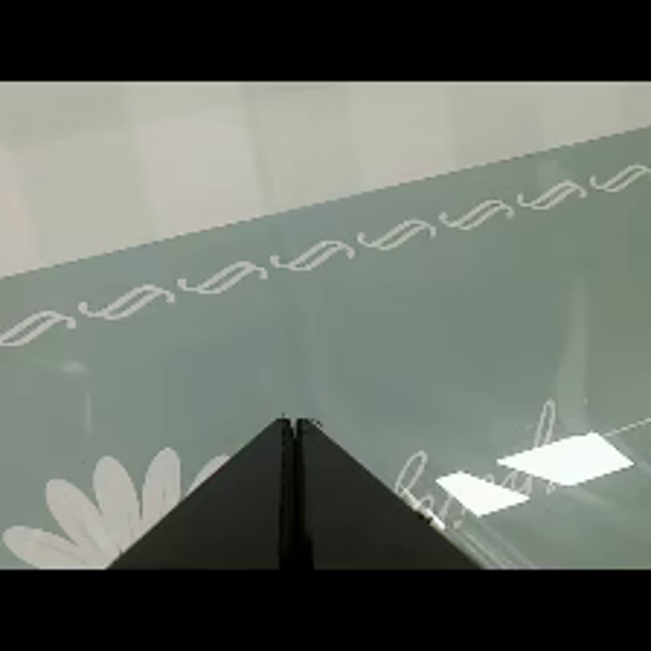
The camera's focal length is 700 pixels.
The spot at pixel (364,338) appears at a camera distance of 278 millimetres.
The spot at pixel (434,143) is at a depth of 271 millimetres.
In this image, the depth of the spot at pixel (396,210) is roughly 272 millimetres.
By my estimate, the spot at pixel (65,263) is 239 millimetres from the camera.
The spot at pixel (419,309) sits 283 millimetres from the camera.
The distance between the lens and the spot at pixel (143,306) is 250 millimetres.
